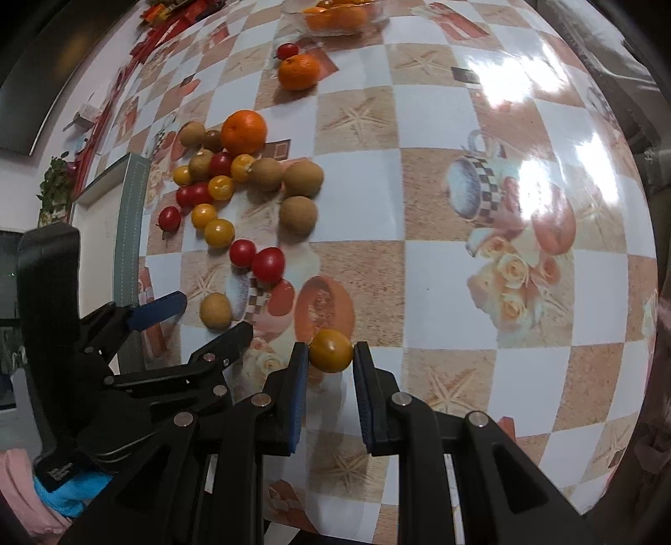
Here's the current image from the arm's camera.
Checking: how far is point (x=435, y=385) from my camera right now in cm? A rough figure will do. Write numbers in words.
fourteen centimetres
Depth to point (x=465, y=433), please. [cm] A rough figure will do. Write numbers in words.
six centimetres
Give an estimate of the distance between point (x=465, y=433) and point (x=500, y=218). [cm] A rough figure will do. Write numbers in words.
thirteen centimetres
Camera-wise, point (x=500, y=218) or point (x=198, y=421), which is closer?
point (x=198, y=421)
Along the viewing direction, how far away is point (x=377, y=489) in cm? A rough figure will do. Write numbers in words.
fifteen centimetres
